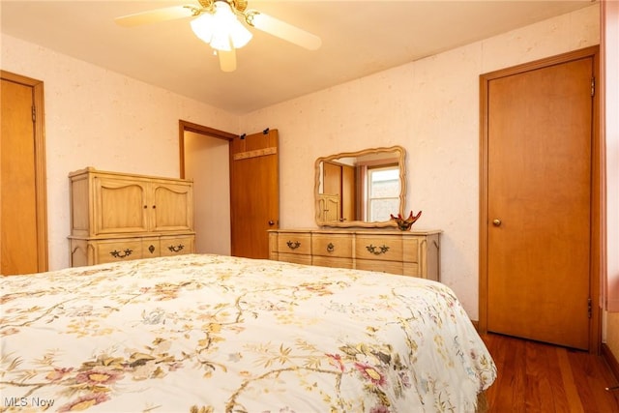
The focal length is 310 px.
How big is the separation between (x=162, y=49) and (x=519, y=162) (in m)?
2.98

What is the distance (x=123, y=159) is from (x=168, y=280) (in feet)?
7.47

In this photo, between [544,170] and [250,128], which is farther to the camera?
[250,128]

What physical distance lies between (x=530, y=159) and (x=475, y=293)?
1135 millimetres

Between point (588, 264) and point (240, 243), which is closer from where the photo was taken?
point (588, 264)

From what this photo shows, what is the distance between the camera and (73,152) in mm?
2654

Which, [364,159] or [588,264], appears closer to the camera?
[588,264]

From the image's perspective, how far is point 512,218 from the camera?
237 cm

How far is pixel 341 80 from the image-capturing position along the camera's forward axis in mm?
3205

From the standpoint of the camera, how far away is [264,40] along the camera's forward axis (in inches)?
95.0

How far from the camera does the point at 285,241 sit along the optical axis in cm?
321

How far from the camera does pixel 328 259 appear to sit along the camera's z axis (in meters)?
2.91

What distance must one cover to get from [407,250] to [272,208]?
183 cm

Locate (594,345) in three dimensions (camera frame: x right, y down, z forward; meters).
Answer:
(1.92, 0.94, 2.07)

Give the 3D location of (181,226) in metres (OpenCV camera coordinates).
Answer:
(-1.26, 0.20, 3.03)

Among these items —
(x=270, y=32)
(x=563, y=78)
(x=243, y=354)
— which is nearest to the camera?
(x=243, y=354)

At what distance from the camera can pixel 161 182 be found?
113 inches

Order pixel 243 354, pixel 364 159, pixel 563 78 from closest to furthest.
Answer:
pixel 243 354
pixel 563 78
pixel 364 159

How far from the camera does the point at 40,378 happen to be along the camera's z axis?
0.50 meters

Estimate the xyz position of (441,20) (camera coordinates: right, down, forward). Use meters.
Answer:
(0.96, -1.35, 2.23)

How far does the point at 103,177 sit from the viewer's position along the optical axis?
2482 mm

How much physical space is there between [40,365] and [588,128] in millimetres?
2968

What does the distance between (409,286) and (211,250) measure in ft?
12.5
